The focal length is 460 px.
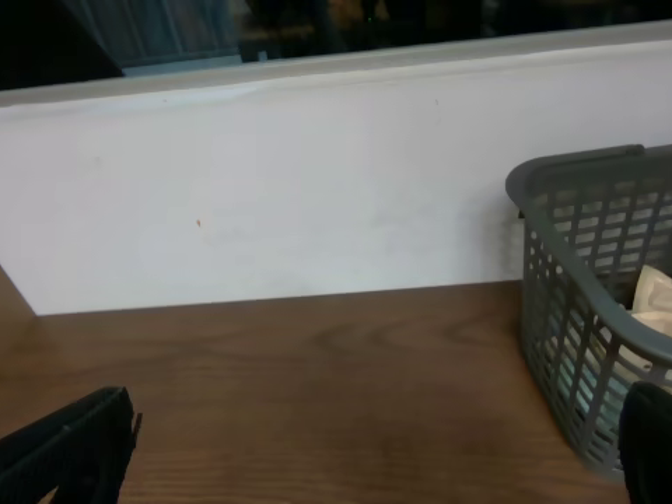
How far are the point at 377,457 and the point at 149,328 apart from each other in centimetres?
44.1

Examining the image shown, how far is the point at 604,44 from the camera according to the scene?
537 mm

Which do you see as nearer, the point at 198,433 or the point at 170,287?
the point at 198,433

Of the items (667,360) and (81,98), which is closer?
(667,360)

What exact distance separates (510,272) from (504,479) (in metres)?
0.340

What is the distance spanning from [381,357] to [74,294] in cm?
54.0

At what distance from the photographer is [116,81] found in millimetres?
608

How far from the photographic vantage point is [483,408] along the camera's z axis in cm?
58.2

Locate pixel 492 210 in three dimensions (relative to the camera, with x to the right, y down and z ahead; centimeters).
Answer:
(23.3, -6.1, 67.1)

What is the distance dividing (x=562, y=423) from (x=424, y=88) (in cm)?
43.6

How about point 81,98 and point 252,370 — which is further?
point 252,370

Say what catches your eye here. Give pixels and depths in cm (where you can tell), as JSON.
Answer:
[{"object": "white wall", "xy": [263, 198], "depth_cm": 66.6}, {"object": "container", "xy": [598, 322]}]

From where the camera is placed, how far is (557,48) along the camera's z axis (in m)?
0.541

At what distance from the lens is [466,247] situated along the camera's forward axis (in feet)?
2.340

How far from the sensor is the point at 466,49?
22.17 inches

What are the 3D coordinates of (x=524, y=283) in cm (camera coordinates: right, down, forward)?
(22.6, 3.8, 53.9)

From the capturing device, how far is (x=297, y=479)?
53.9cm

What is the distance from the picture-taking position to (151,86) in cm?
59.2
